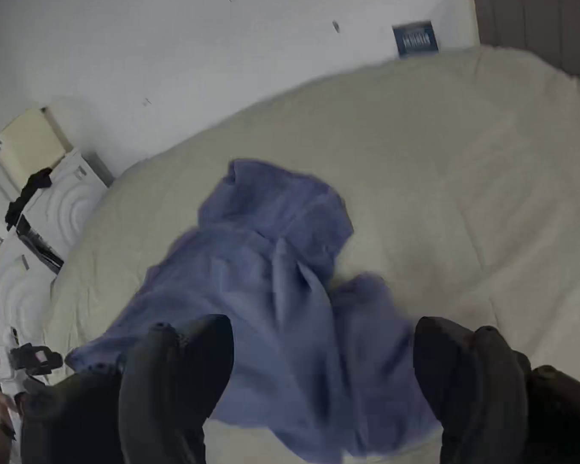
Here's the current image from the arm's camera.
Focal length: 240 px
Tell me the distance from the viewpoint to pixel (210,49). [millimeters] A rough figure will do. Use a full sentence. Pixel (210,49) is at a depth of 808 millimeters.
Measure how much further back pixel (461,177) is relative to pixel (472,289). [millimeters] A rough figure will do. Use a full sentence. Relative to the camera, pixel (461,177) is deeper than pixel (472,289) by 77 millimeters.
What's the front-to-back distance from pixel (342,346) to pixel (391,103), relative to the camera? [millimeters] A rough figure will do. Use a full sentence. Along the optical axis, pixel (391,103) is offset behind pixel (342,346) by 256 millimeters.
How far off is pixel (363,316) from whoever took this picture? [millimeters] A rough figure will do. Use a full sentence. The photo places pixel (363,316) at a depth of 219 millimeters.
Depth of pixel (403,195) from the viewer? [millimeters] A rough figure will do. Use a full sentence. Relative to the camera, pixel (403,195) sits at a depth of 300 millimeters.
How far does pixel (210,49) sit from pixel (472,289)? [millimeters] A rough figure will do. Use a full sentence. From pixel (472,289) to pixel (210,49) it is 1162 millimeters.
